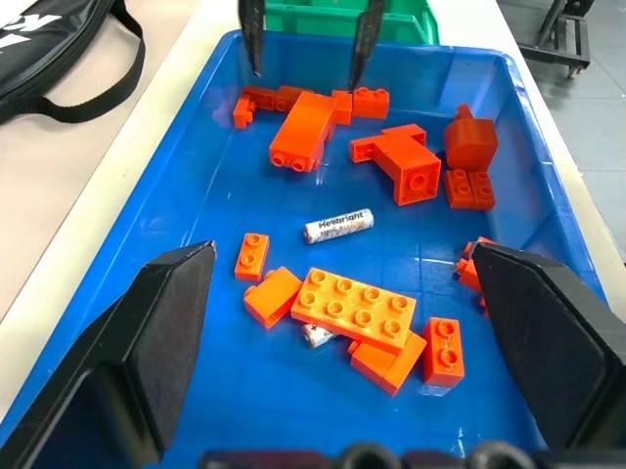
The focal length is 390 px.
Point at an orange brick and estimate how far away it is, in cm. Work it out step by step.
Pixel: (366, 313)
Opposite edges: (300, 291), (408, 327)
Size in pixels = √((408 - 300)² + (327 - 291)²) = 114 px
Physical size ≈ 5.6 cm
Depth = focal length × physical size / size in pixels = 390 × 5.6 / 114 = 19.2 cm
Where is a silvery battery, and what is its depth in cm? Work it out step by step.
Pixel: (323, 230)
Opposite edges: (304, 235), (373, 217)
Size in pixels = √((373 - 304)² + (235 - 217)²) = 71 px
Physical size ≈ 4.6 cm
Depth = focal length × physical size / size in pixels = 390 × 4.6 / 71 = 25.3 cm
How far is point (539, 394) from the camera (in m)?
0.072
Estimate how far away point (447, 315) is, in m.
0.216
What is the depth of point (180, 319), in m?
0.076
